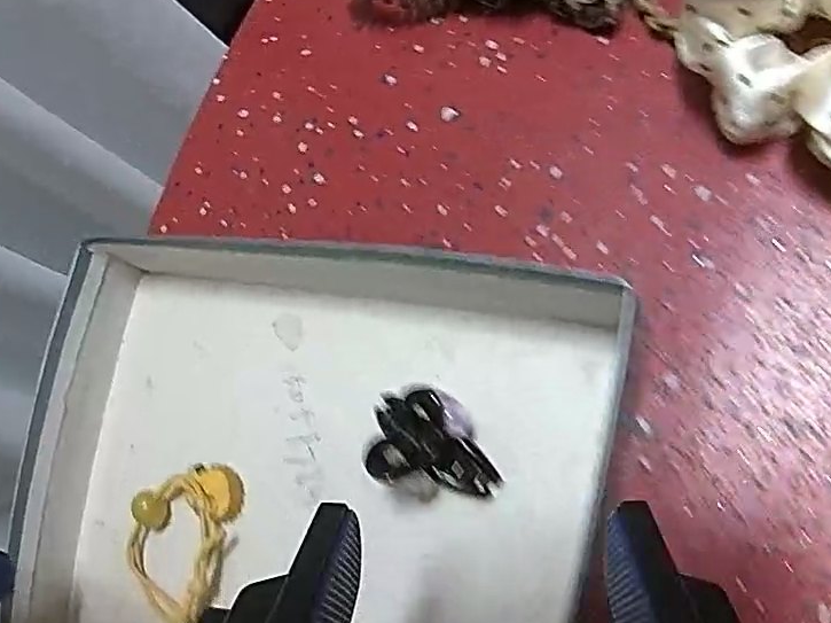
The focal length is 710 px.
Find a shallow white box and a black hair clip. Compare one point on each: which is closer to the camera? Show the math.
Shallow white box: at (252, 357), depth: about 23.4 cm
Black hair clip: at (424, 425), depth: about 18.2 cm
Depths: 18.2 < 23.4
Answer: black hair clip
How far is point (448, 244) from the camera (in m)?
0.222
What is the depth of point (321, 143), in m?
0.253
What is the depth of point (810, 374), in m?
0.174
